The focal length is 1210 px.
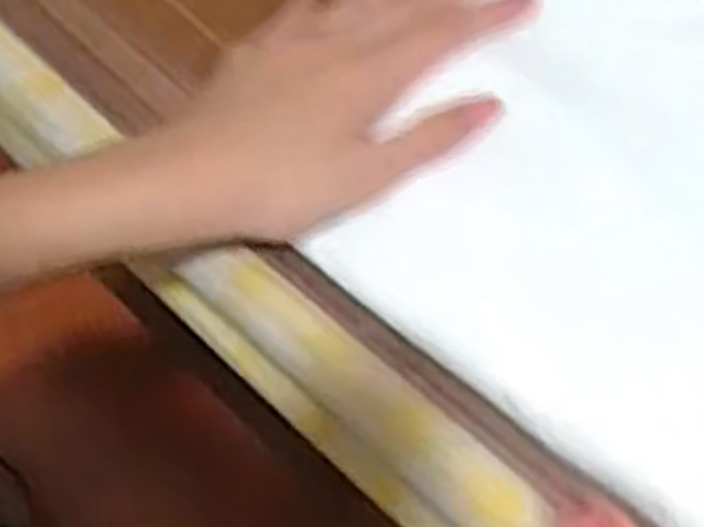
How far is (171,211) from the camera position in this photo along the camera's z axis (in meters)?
0.39

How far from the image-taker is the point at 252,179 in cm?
39.5

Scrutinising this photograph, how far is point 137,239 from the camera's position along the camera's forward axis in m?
0.40

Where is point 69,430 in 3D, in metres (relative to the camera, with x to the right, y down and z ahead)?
(-0.208, 0.124, 0.906)

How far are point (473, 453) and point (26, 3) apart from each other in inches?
10.17

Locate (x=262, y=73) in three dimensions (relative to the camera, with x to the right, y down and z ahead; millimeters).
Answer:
(-30, -65, 422)

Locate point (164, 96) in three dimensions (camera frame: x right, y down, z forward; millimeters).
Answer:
(-71, -63, 468)

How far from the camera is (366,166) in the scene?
40.9cm

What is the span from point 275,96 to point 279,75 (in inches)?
0.43

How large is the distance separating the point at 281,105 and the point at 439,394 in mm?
109

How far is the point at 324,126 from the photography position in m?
0.40

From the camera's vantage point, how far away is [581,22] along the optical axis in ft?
1.41

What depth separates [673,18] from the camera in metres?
0.42

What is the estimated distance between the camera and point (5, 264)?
39.3 cm

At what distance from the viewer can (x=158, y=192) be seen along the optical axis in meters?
0.39
